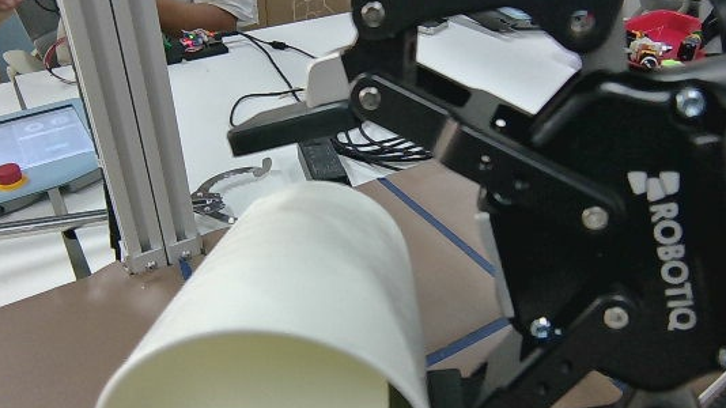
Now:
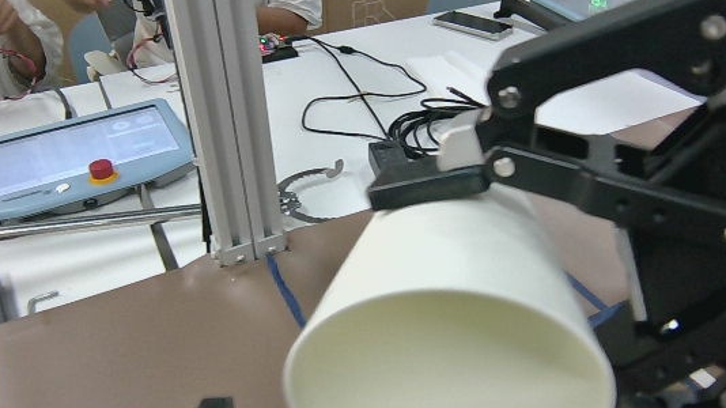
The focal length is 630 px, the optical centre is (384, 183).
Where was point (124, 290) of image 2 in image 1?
[24, 303]
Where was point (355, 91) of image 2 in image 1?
[286, 87]
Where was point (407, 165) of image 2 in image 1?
moved
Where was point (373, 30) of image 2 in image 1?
[308, 25]
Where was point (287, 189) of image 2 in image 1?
[211, 190]
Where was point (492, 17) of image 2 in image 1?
hidden
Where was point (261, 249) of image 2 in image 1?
[174, 254]
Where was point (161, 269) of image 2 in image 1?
[71, 279]
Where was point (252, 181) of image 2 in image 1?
[159, 180]
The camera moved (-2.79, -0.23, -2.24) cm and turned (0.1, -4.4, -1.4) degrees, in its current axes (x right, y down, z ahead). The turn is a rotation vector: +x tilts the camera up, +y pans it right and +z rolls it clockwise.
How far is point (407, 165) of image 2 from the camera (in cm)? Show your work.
Match in image 1: it moved, so can't triangulate
Depth by eye ≈ 19.8 cm
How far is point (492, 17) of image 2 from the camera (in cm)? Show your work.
Match in image 1: hidden, so can't triangulate
Depth by eye ≈ 141.4 cm
